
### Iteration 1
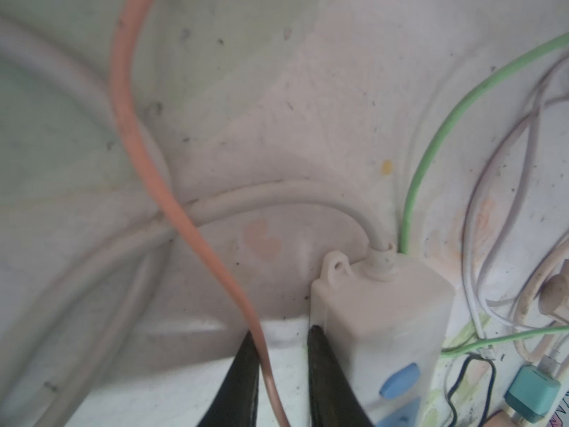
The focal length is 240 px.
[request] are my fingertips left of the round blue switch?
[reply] yes

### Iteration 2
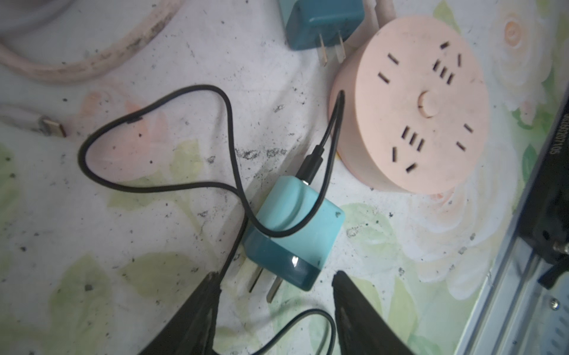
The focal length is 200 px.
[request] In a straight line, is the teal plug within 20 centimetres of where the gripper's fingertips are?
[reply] yes
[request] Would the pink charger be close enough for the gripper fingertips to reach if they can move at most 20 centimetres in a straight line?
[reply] yes
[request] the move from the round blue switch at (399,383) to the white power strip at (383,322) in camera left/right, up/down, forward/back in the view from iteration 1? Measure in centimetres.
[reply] left 1.1 centimetres, up 2.7 centimetres, back 1.2 centimetres
